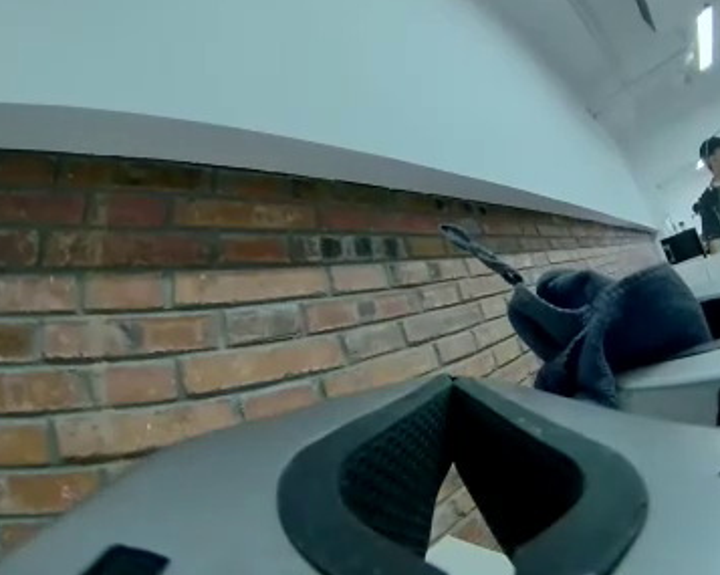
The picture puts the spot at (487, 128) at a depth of 71 centimeters.
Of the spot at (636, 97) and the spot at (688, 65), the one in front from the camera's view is the spot at (688, 65).
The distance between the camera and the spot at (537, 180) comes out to 80 centimeters.
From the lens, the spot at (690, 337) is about 9 centimeters away.
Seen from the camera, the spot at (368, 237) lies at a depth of 60 centimeters.
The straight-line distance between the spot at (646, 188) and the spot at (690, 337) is 481 centimeters.
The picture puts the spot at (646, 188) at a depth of 284 centimeters.
